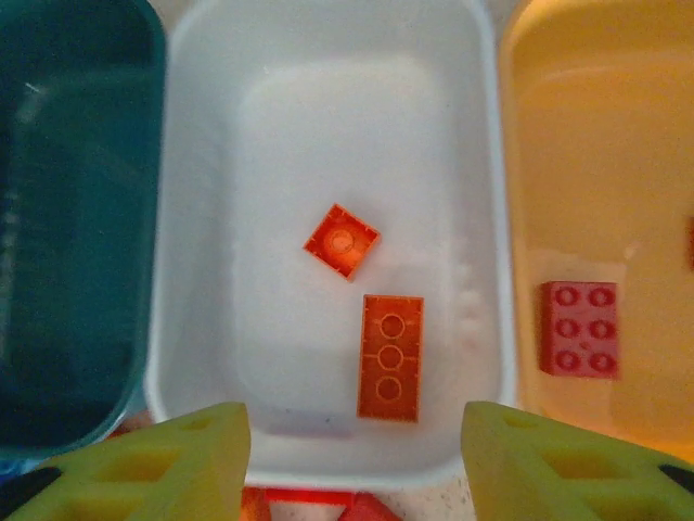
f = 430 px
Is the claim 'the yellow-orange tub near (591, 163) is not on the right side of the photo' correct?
no
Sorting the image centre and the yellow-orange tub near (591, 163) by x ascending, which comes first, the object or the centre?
the centre
